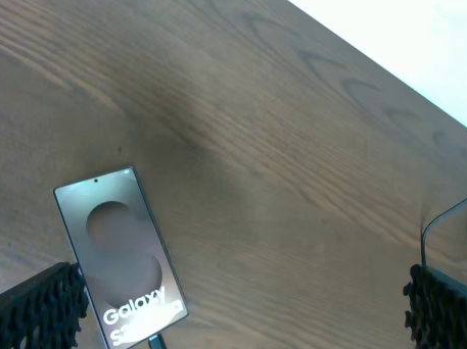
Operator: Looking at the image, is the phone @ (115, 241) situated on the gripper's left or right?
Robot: I'm going with left.
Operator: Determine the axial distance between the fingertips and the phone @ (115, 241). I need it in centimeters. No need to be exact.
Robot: Around 18 cm to go.
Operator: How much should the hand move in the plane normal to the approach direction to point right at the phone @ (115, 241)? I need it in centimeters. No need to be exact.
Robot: You'd move 13 cm left and 13 cm down.
